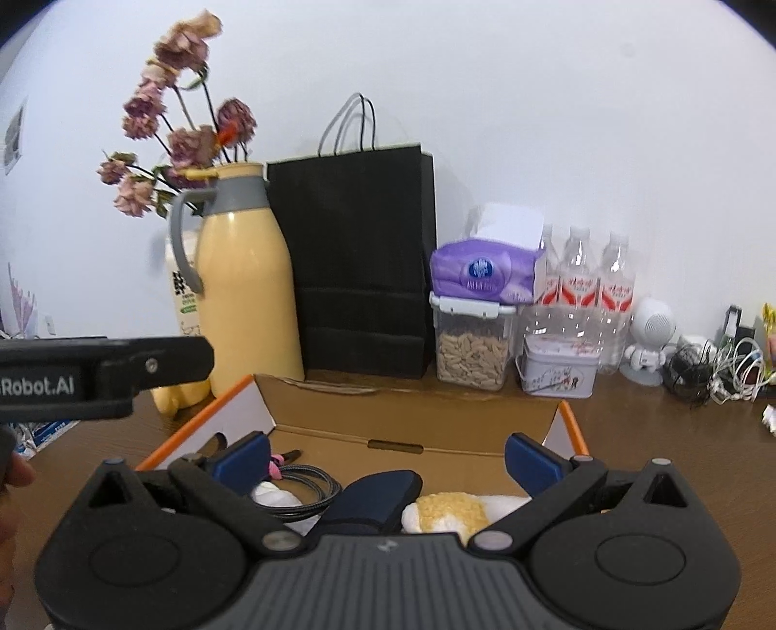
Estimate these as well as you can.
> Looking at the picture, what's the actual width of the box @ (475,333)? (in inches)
4.1 in
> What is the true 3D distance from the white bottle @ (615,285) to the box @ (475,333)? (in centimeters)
23.6 cm
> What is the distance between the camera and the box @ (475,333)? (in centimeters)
45.8 cm
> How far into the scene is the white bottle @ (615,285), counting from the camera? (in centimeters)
45.4 cm
